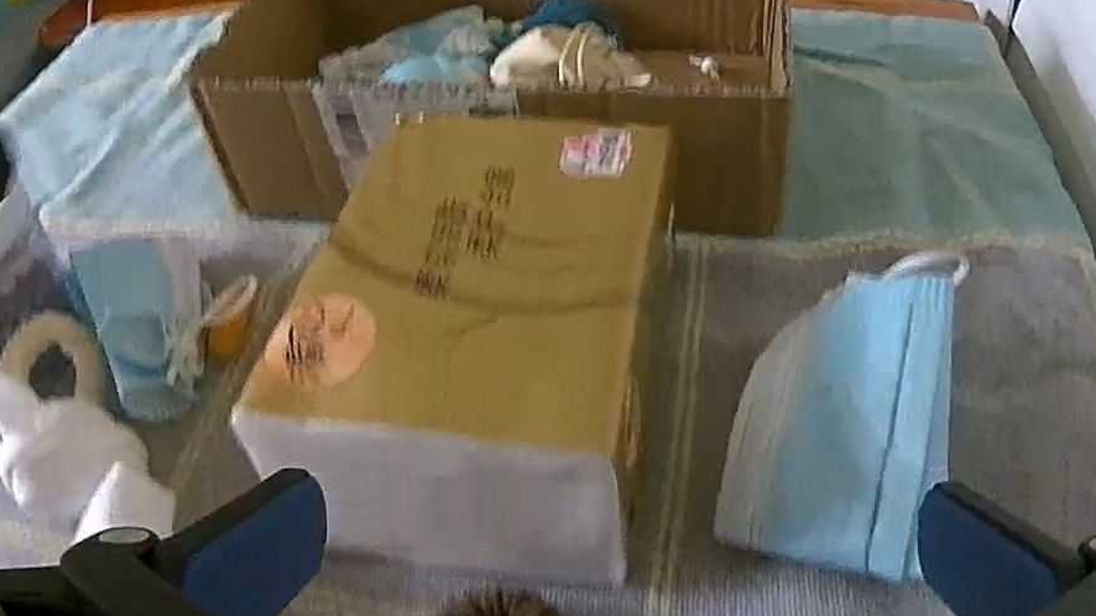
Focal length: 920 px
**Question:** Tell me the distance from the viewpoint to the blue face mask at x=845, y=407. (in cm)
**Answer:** That's 22.9 centimeters.

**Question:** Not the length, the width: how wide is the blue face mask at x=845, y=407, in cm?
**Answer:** Somewhere near 5.3 centimeters.

